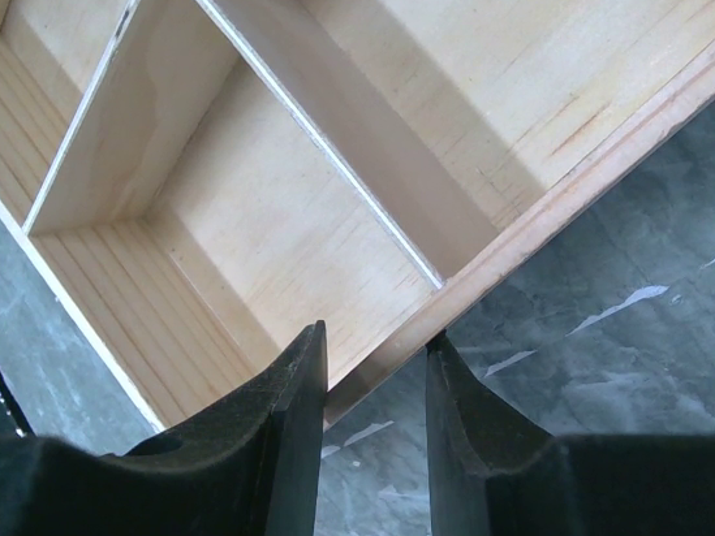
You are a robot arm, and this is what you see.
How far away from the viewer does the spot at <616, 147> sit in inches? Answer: 4.1 inches.
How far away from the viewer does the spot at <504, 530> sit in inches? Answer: 1.9 inches.
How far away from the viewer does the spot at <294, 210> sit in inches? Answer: 7.4 inches.
